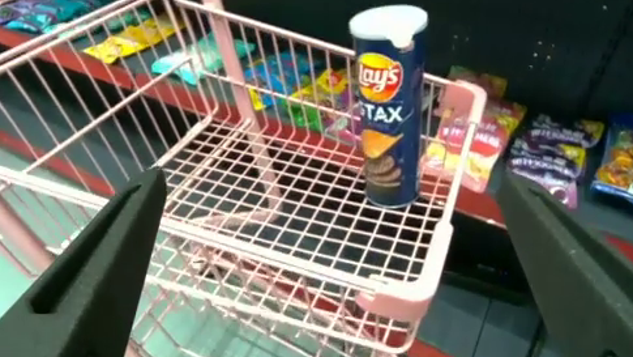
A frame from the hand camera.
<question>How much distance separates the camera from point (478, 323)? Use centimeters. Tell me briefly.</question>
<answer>I'd say 93.2 centimeters.</answer>
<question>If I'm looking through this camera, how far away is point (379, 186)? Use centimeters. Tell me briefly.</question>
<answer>Close to 48.0 centimeters.</answer>
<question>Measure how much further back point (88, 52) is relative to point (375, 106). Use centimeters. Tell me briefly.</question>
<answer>I'd say 57.1 centimeters.</answer>
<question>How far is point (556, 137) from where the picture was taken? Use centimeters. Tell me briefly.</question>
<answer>It's about 74.9 centimeters away.</answer>
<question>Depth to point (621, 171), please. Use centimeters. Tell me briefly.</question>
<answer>Roughly 65.5 centimeters from the viewpoint.</answer>
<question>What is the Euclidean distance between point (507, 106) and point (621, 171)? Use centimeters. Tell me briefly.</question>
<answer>23.2 centimeters</answer>
